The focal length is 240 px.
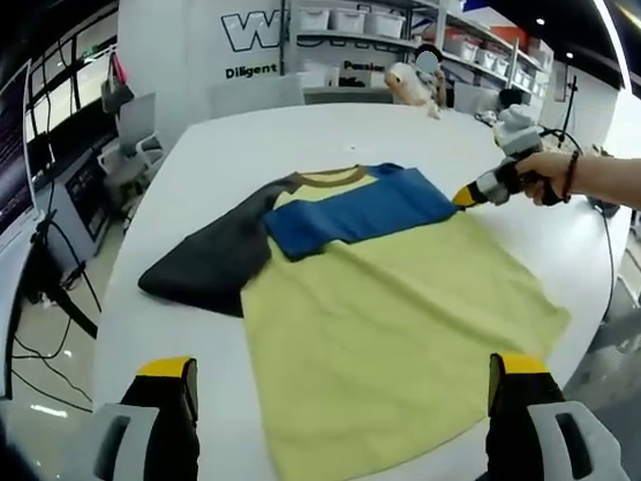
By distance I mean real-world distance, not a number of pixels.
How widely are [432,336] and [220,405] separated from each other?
0.202 m

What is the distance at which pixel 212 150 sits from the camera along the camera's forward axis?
574mm

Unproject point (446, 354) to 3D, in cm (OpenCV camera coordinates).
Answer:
(11.4, 10.5, 18.5)

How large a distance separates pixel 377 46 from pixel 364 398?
3264 mm

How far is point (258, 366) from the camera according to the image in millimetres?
187

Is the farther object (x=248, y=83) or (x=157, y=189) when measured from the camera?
(x=248, y=83)

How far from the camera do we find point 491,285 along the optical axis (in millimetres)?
239

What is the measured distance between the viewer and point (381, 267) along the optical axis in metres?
0.261

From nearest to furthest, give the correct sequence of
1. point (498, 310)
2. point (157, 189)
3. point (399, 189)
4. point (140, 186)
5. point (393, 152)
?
point (498, 310) → point (399, 189) → point (157, 189) → point (393, 152) → point (140, 186)

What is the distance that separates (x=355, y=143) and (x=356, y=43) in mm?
2584

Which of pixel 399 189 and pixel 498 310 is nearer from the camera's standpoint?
pixel 498 310

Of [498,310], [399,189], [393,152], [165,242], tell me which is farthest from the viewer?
[393,152]

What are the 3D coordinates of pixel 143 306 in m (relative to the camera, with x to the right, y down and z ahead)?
(-0.214, 0.075, 0.229)

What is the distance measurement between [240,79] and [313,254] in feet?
8.489

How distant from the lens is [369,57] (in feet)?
7.485

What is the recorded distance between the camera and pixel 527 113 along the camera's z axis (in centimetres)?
21.5

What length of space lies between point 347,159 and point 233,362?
433 millimetres

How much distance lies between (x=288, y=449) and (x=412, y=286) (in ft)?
0.646

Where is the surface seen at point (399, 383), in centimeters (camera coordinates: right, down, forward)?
(6.3, 11.9, 17.0)

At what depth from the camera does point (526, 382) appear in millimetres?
54

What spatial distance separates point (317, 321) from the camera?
0.218 meters

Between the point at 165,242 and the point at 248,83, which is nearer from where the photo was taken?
the point at 165,242

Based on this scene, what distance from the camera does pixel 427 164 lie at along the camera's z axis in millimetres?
493
